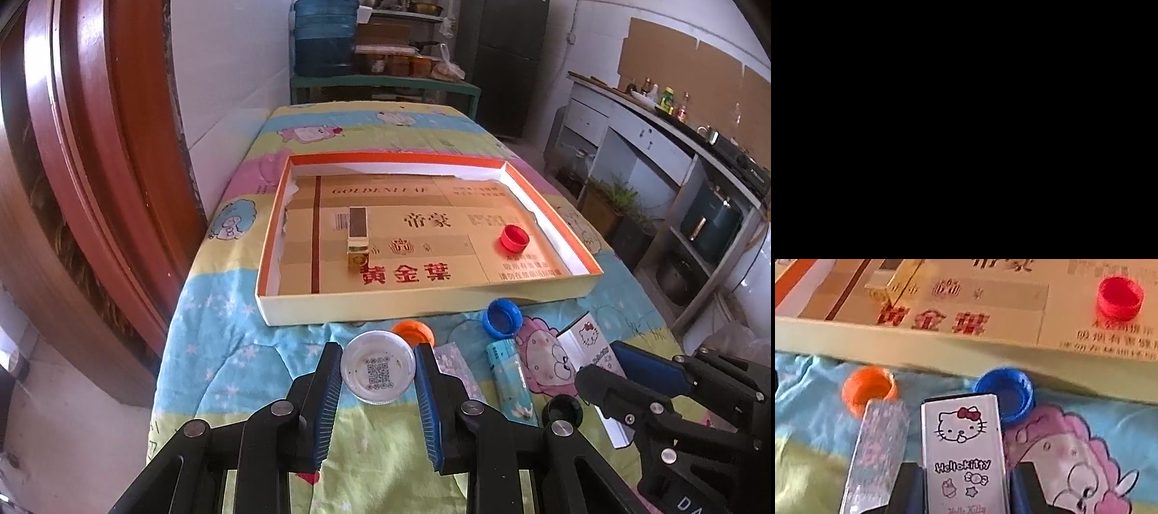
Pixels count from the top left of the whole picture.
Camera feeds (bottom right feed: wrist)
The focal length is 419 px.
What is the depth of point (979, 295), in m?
0.285
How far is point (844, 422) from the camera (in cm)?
22.7
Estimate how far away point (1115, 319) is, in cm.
25.8
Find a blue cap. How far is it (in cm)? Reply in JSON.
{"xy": [1008, 391], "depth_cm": 22.2}
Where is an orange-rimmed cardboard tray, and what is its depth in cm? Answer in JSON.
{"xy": [980, 361], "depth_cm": 22.3}
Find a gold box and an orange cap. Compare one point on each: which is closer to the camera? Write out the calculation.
Gold box: at (899, 273), depth ~ 29.0 cm
Orange cap: at (870, 386), depth ~ 23.5 cm
Comparison: 23.5 < 29.0
Closer: orange cap
